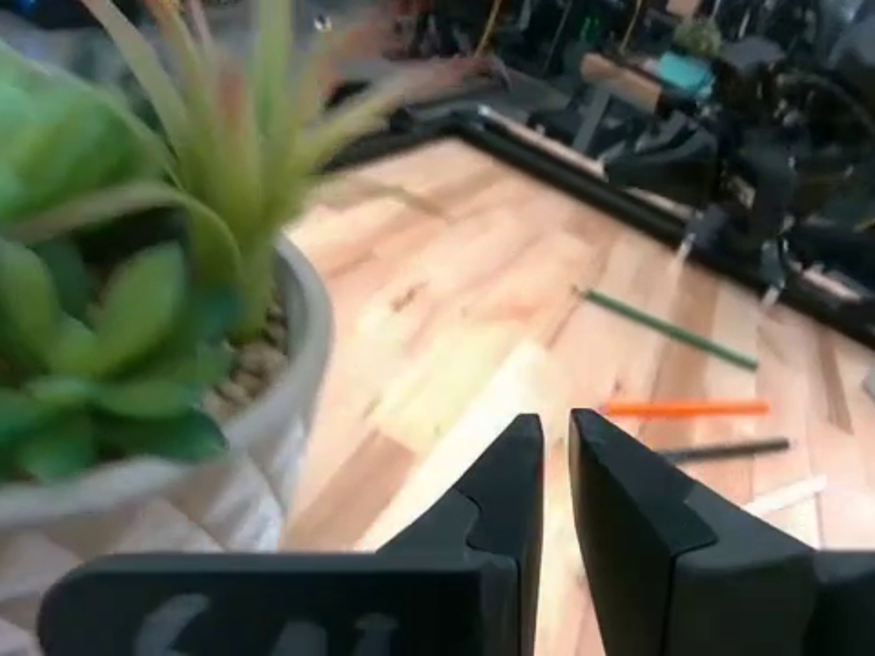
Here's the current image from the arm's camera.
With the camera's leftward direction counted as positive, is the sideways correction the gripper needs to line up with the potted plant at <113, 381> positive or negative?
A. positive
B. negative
A. positive
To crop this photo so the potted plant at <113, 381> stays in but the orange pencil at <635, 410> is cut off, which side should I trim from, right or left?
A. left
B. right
B. right
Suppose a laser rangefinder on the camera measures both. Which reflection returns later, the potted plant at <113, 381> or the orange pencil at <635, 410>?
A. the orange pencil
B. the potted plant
A. the orange pencil
